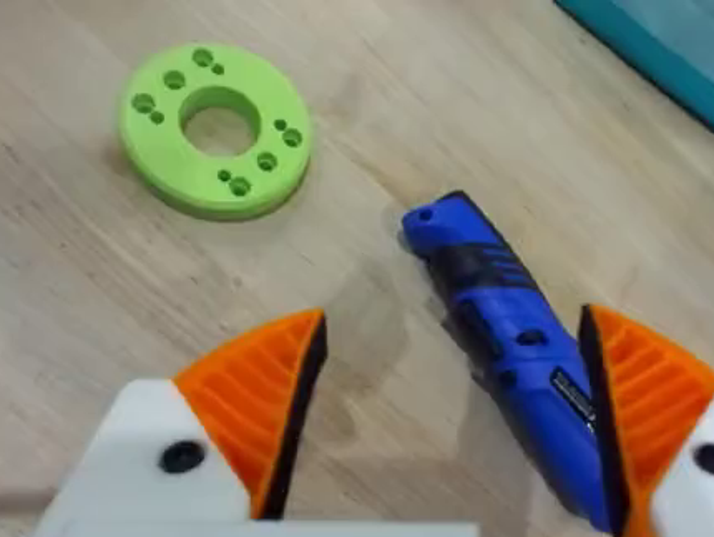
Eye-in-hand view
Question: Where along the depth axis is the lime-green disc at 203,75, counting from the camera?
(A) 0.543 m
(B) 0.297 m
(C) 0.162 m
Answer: B

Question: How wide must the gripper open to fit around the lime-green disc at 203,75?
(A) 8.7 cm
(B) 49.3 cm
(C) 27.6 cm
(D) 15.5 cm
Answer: A

